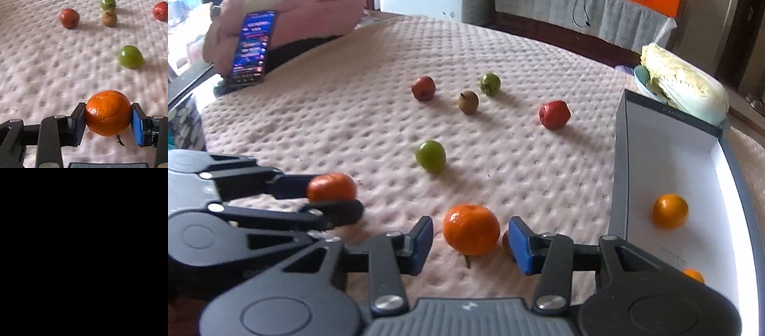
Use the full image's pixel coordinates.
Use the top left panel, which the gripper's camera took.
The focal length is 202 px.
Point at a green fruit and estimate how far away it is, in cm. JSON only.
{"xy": [108, 3], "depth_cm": 34.8}
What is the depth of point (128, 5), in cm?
39.4
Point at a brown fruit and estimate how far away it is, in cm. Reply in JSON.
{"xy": [109, 17], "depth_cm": 30.9}
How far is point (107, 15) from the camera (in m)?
0.309
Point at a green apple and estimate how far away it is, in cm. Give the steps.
Location: (130, 57)
Endpoints: (120, 51), (142, 64)
Span in pixels = √((142 - 120)² + (64 - 51)²) = 26 px
Actual span ≈ 3.1 cm
Depth = focal length × actual span / span in pixels = 202 × 3.1 / 26 = 24.1 cm
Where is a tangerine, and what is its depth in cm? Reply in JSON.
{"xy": [108, 105], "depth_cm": 13.5}
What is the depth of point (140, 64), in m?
0.240
